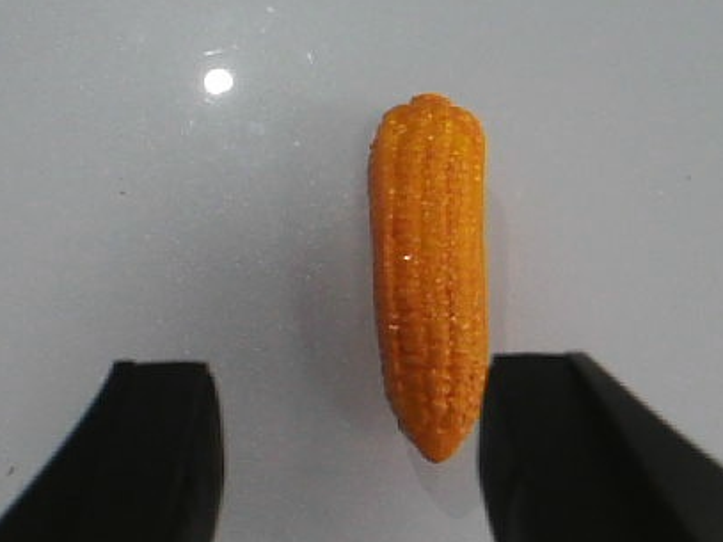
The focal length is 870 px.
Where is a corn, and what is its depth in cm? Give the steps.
Pixel: (429, 151)
Endpoints: (425, 95), (432, 461)
Size in pixels = √((432 − 425)² + (461 − 95)²) = 366 px
Real size ≈ 13.7 cm
Depth = focal length × real size / size in pixels = 870 × 13.7 / 366 = 32.6 cm
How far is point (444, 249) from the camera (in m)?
0.316
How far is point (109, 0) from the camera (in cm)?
42.0
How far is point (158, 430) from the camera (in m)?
0.096
